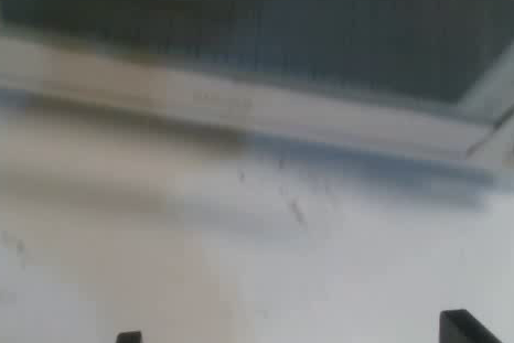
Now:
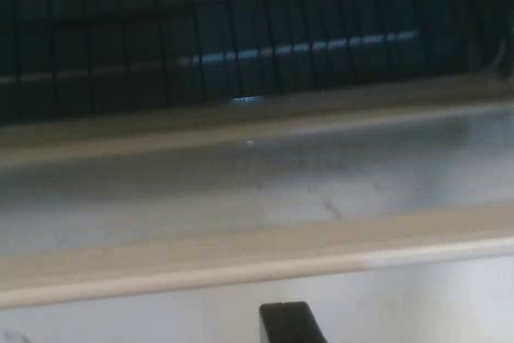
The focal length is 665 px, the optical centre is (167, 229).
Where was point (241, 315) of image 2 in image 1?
[203, 266]
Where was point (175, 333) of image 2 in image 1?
[147, 266]
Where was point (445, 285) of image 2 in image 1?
[366, 284]
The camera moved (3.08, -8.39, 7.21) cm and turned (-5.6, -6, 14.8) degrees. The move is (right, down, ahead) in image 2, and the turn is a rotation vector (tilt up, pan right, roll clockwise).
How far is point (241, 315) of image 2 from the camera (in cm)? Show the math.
In image 1: (203, 266)
Lens distortion: small
With the camera's turn undone = (203, 266) rotated by (5.6, 6, -14.8) degrees = (273, 182)
Disparity in y = 182 − 315 = -133 px
Pixels from centre = 182 − 229 = -47 px
Depth = (focal length × move down − pixels from centre × move ahead) / disparity = (665 × (-8.39) − (-47) × 7.21) / (-133) = (-5579.35 − (-338.87)) / (-133) = -5240.48 / (-133) = 39.4 cm
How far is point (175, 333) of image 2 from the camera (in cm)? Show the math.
In image 1: (147, 266)
Lens distortion: small
With the camera's turn undone = (147, 266) rotated by (5.6, 6, -14.8) degrees = (218, 197)
Disparity in y = 197 − 333 = -136 px
Pixels from centre = 197 − 229 = -32 px
Depth = (focal length × move down − pixels from centre × move ahead) / disparity = (665 × (-8.39) − (-32) × 7.21) / (-136) = (-5579.35 − (-230.72)) / (-136) = -5348.63 / (-136) = 39.3 cm
